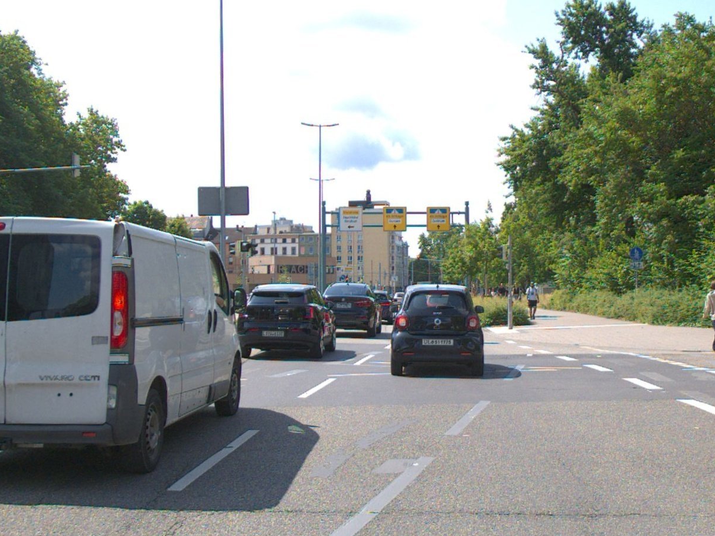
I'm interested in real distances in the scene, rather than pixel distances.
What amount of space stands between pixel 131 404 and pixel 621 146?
39045mm

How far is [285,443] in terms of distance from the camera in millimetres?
9310

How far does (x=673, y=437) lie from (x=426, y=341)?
680 cm

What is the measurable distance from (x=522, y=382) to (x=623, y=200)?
3055 cm

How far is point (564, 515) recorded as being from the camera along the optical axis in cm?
649

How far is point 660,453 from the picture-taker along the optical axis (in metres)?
8.74

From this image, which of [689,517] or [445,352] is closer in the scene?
[689,517]

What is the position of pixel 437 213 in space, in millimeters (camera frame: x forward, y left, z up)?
(71201, -6019, 3847)

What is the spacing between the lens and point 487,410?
37.8ft

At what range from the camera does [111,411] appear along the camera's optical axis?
6728 mm

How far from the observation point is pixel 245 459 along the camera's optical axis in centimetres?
825

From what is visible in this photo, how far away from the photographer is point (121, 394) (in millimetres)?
6770

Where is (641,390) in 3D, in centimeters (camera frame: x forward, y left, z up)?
(1384, -419, -173)

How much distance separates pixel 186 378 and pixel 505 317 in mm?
32397

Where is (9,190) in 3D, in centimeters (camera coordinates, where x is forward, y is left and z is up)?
(5412, 1923, 404)

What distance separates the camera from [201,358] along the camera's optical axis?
9.31 m

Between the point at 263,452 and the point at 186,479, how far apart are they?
4.19 feet

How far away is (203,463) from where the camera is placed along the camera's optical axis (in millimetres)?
8112

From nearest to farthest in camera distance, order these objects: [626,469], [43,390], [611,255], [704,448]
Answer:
1. [43,390]
2. [626,469]
3. [704,448]
4. [611,255]

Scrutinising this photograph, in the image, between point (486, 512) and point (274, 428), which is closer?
point (486, 512)

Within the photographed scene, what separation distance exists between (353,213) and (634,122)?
3384 centimetres

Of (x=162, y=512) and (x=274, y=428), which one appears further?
(x=274, y=428)

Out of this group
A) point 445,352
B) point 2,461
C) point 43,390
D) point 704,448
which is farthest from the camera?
point 445,352
